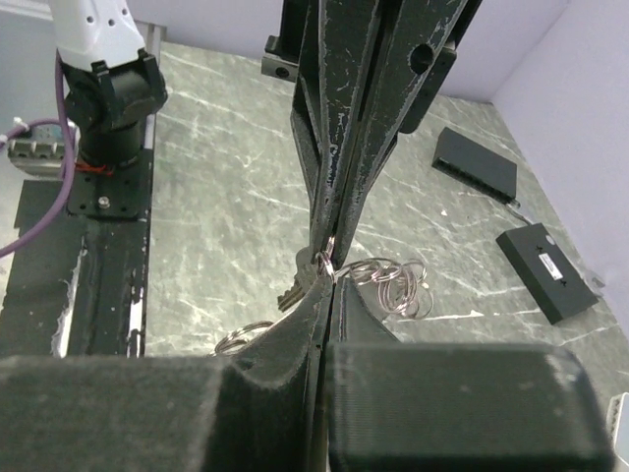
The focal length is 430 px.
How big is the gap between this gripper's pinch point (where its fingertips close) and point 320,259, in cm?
1.5

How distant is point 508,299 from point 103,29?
0.60 metres

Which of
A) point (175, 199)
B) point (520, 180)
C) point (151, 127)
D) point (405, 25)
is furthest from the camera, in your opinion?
point (520, 180)

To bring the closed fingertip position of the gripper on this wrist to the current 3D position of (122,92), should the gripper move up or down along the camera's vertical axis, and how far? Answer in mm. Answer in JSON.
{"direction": "up", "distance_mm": 159}

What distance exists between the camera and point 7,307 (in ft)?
1.38

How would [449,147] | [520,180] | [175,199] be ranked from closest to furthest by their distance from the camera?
[175,199]
[449,147]
[520,180]

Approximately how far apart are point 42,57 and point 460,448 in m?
0.74

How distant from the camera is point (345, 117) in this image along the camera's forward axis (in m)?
0.15

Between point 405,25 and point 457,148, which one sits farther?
point 457,148

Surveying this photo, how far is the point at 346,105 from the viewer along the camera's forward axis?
0.476ft

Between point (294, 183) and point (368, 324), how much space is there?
0.53m

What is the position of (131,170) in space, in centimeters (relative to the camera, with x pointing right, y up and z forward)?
(-22.1, 7.9, 53.9)

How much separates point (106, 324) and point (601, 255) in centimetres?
75.1

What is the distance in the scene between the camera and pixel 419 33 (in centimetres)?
13.5

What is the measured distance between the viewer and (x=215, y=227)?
1.775 ft

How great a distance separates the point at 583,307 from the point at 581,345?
0.06 m

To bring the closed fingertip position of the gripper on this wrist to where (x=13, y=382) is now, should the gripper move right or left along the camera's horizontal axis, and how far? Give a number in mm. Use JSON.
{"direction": "left", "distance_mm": 32}

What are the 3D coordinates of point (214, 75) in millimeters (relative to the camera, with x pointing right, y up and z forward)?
(-160, 261, 707)

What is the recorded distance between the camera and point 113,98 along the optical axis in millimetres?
432

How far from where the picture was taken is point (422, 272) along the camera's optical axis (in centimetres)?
58.6

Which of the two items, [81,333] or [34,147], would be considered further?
[34,147]

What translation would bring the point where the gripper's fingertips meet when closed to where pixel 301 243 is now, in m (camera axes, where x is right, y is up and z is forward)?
(-0.025, 0.008, 0.414)

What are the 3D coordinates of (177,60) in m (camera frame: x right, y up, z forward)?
(-0.217, 0.280, 0.701)

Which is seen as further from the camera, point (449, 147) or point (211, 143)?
point (449, 147)

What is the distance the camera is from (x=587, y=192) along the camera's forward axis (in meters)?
0.73

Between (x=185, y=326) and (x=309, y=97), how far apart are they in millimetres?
349

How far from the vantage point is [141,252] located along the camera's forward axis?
0.49 m
